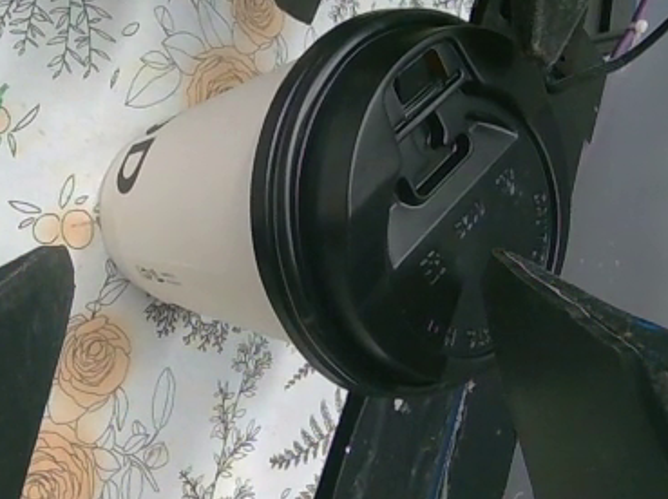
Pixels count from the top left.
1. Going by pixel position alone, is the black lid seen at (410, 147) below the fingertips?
no
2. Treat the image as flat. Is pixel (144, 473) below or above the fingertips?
below
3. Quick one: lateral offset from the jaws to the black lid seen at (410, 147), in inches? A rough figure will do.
1 in right
